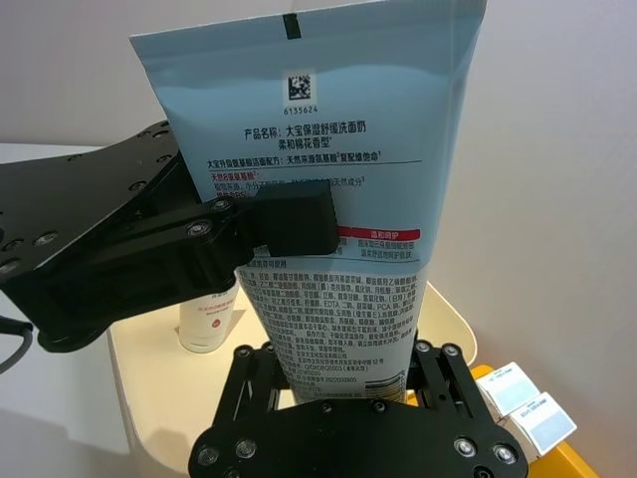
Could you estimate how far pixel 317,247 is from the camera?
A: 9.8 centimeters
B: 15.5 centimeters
A
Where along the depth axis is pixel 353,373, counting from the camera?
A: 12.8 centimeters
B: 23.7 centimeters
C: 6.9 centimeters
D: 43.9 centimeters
A
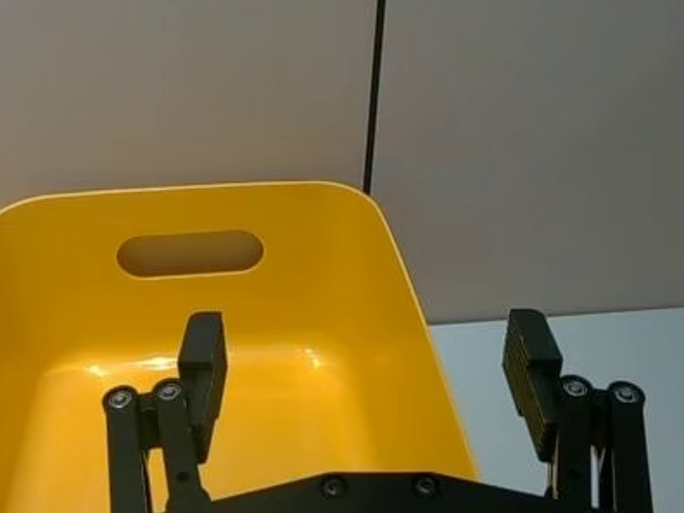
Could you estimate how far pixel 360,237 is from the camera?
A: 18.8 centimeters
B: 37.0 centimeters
B
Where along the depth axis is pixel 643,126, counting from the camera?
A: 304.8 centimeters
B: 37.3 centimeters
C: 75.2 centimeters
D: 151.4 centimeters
B
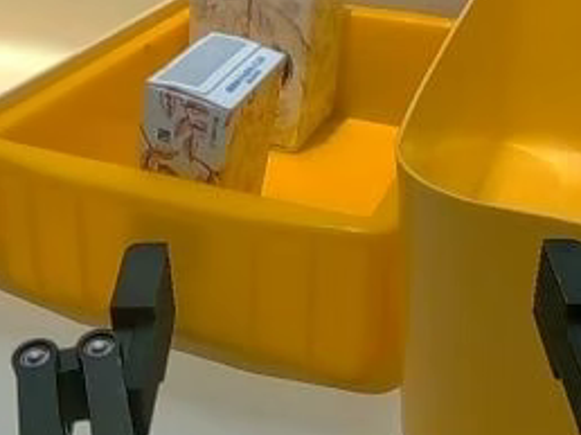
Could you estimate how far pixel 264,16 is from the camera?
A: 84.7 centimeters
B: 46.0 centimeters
B
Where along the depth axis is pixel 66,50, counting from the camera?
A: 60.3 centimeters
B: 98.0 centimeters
A
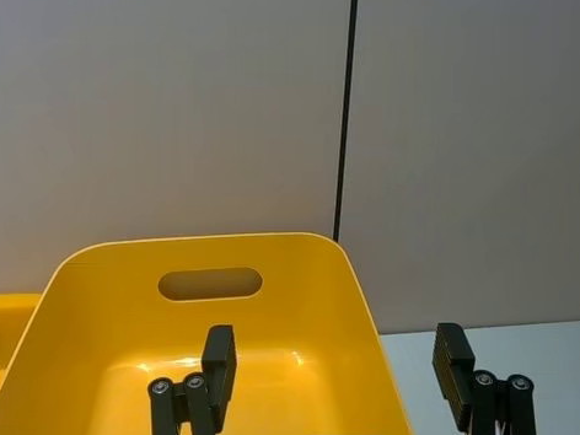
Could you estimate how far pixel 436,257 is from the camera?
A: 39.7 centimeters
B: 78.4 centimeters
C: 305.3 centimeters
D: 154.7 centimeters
A
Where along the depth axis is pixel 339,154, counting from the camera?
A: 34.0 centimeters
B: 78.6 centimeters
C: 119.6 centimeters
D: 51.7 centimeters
A
